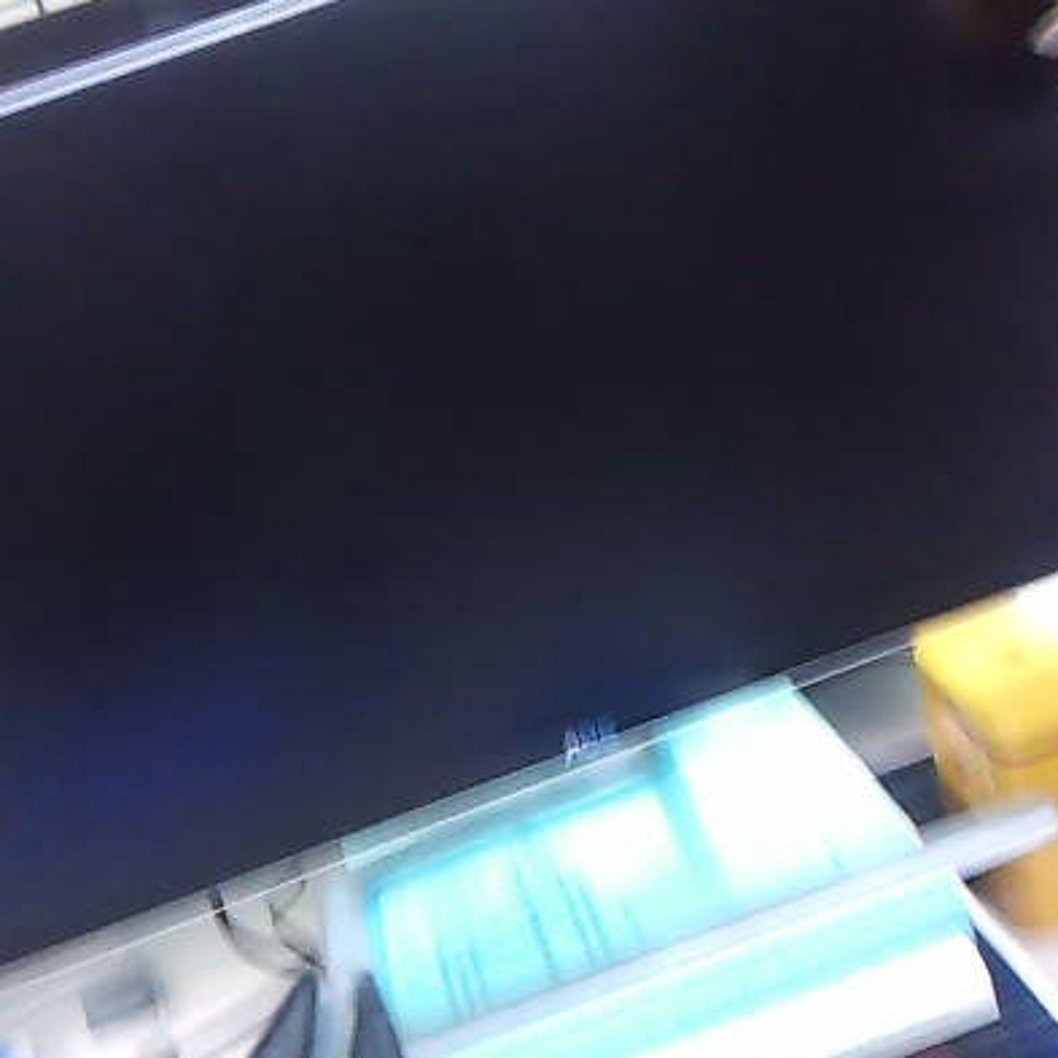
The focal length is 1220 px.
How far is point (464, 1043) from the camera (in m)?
0.50
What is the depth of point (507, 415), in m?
0.46
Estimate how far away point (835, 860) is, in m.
0.52
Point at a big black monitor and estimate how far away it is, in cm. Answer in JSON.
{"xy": [380, 407], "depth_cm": 44.6}
